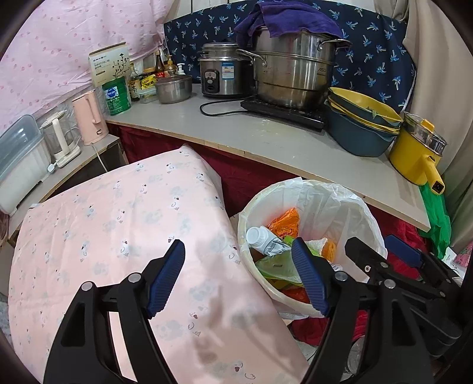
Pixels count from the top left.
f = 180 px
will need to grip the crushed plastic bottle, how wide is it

3.6 centimeters.

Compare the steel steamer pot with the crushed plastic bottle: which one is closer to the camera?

The crushed plastic bottle.

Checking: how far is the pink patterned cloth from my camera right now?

29.0 centimeters.

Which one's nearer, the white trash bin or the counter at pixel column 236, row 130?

The white trash bin.

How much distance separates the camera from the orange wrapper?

36.9 centimeters.

